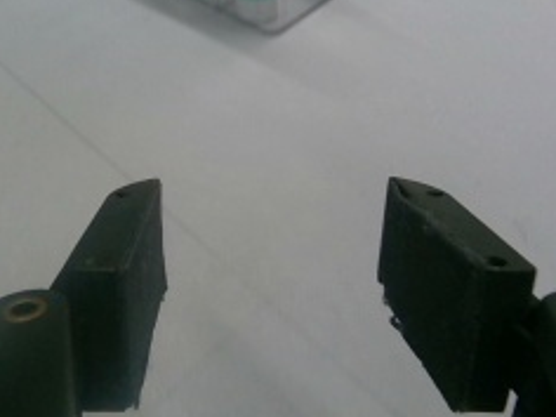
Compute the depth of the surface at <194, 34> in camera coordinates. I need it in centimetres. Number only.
27.7

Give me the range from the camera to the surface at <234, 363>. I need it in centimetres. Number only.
16.7

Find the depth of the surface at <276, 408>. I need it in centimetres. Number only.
15.8

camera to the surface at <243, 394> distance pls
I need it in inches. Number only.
6.3

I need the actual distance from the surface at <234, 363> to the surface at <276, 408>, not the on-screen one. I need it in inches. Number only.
0.8

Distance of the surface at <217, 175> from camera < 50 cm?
Yes.

